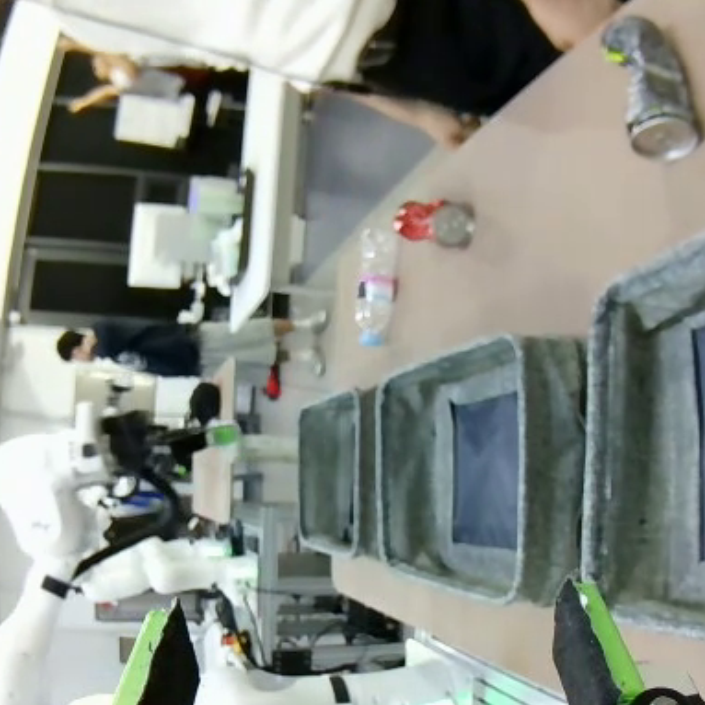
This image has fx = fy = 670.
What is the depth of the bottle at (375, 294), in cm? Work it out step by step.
Actual size ≈ 16.9 cm
Endpoints: (372, 345), (381, 230)
Size in the image = √((381 - 372)² + (345 - 230)²) = 115 px
Distance from the camera = focal length · actual size / size in the image = 670 · 16.9 / 115 = 98.5 cm
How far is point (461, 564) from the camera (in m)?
0.726
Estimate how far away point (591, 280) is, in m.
0.541
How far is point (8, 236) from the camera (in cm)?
489.8
